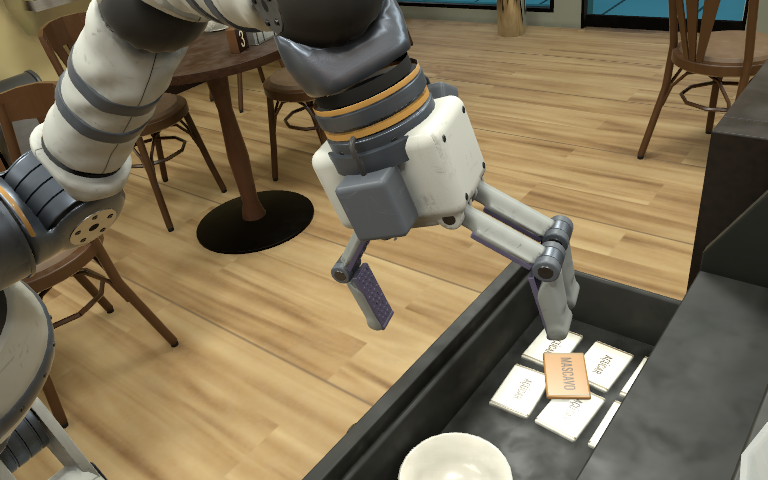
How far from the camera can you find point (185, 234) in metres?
2.679

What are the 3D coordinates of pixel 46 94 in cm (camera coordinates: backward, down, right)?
(-178.2, -40.6, -94.2)

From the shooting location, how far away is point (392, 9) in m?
0.335

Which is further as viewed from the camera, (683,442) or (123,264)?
(123,264)

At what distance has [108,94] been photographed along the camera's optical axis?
562mm

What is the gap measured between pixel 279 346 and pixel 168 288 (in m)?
0.607

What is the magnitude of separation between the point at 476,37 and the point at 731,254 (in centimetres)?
426.1

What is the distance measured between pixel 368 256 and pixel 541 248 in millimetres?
2015

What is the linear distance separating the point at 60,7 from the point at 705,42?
119.54 inches

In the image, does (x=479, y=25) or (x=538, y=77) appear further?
(x=479, y=25)

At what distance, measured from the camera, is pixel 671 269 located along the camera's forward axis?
2069mm

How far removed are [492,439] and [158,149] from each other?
9.089 ft

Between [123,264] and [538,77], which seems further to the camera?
[538,77]

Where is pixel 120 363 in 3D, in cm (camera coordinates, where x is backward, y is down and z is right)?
(-202.8, 39.2, -83.7)

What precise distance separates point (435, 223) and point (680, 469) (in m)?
0.238

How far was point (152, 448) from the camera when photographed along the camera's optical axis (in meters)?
1.713

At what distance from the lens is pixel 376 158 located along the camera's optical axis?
33.3cm

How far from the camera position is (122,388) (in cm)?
192.8

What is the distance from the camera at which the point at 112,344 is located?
2115 mm

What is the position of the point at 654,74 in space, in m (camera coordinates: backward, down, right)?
(-3.517, -0.912, 1.490)

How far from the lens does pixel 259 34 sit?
7.189ft

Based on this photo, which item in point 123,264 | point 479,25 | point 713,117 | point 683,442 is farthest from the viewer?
point 479,25

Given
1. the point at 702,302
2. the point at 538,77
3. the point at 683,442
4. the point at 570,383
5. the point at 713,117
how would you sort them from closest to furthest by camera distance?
the point at 683,442
the point at 702,302
the point at 570,383
the point at 713,117
the point at 538,77
